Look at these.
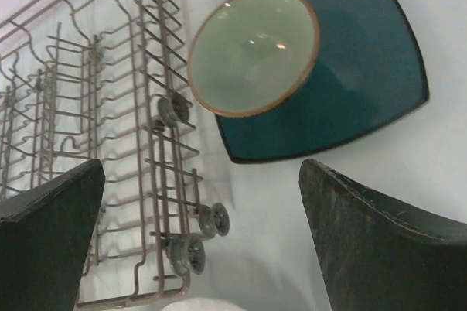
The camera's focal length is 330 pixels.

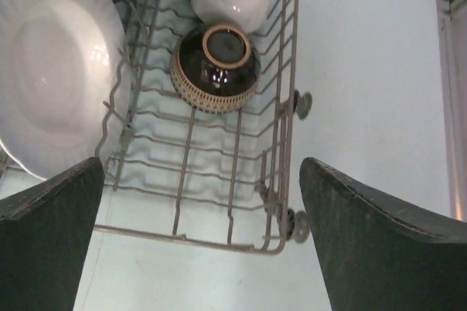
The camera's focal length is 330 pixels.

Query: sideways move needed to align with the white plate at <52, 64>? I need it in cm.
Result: left: 13.2cm
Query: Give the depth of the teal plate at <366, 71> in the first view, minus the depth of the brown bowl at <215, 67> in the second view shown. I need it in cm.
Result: -7.4cm
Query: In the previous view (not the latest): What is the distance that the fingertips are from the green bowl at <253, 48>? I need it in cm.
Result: about 19.9cm
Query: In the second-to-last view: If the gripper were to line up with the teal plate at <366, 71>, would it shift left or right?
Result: right
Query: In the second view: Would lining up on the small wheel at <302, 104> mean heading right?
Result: yes
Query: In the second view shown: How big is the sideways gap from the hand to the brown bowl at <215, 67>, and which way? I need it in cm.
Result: right: 1.5cm
